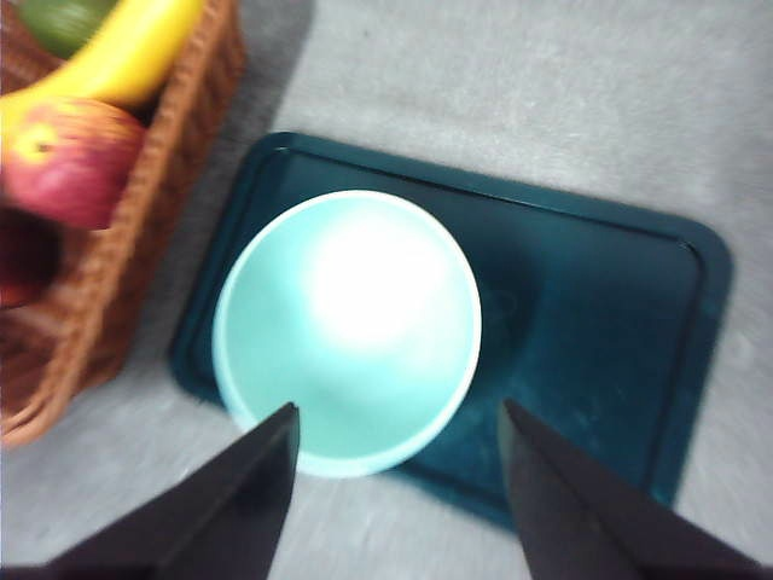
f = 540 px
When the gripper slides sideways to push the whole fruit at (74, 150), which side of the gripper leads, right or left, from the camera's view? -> left
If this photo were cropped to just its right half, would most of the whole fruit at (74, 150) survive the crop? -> no
